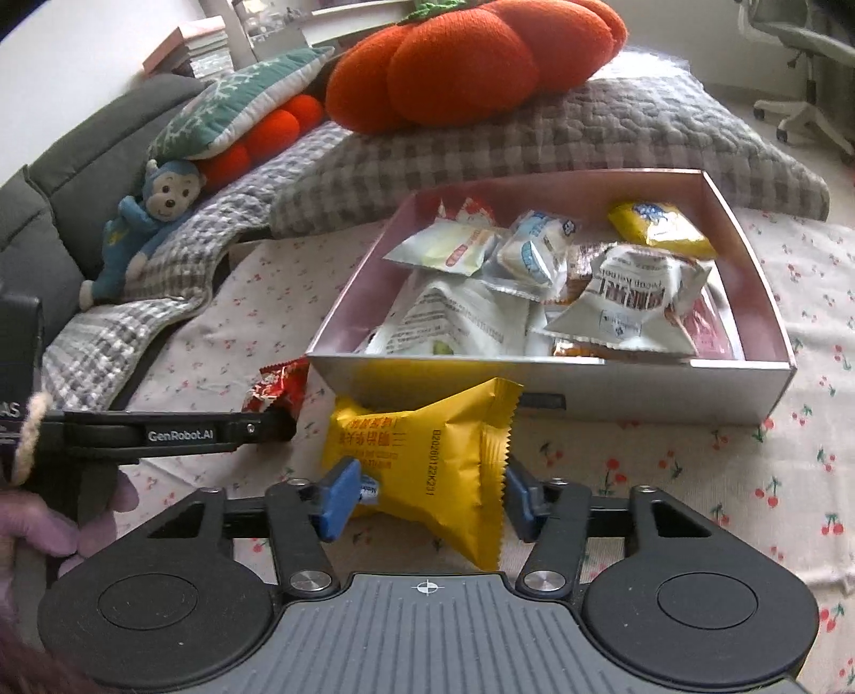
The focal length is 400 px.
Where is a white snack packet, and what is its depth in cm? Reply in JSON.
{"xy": [441, 314], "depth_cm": 21.9}
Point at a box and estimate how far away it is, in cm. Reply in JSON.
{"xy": [701, 391], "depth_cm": 14.5}
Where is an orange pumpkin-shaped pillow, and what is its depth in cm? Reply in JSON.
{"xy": [461, 61], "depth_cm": 27.2}
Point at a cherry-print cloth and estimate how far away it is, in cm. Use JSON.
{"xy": [740, 488], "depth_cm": 13.6}
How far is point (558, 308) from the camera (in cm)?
22.9
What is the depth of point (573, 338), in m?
0.167
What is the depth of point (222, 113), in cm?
49.9
